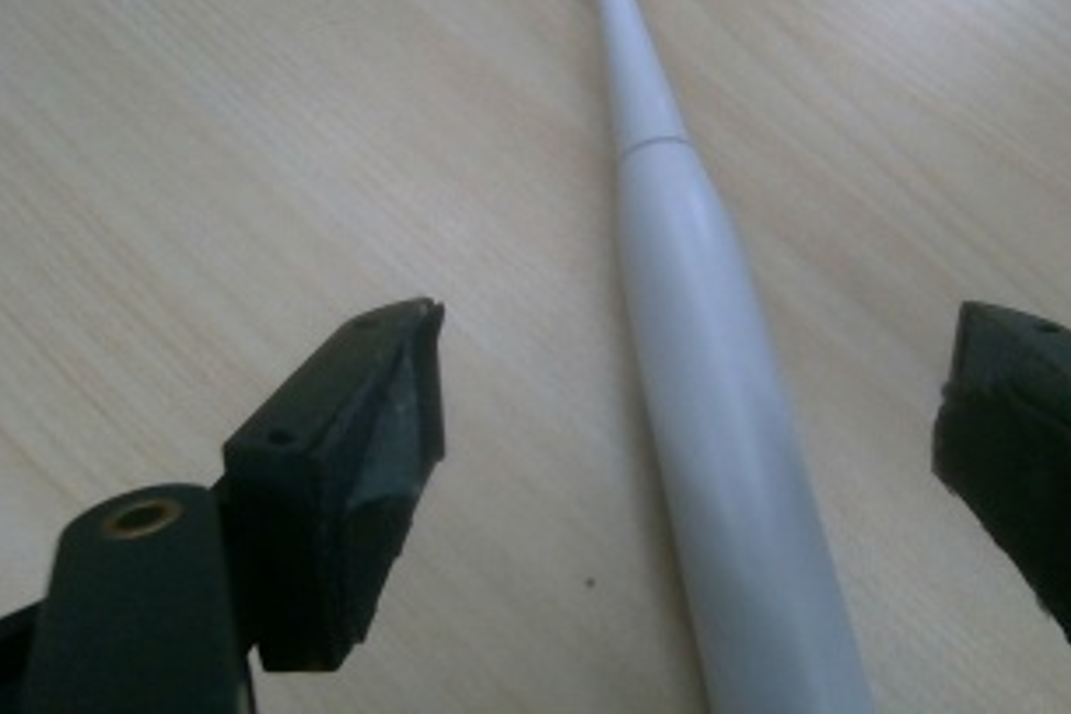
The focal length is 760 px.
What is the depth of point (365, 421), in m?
0.074
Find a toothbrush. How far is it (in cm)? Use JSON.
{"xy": [775, 635], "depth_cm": 12.1}
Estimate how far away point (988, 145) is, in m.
0.191
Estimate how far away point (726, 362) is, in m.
0.137
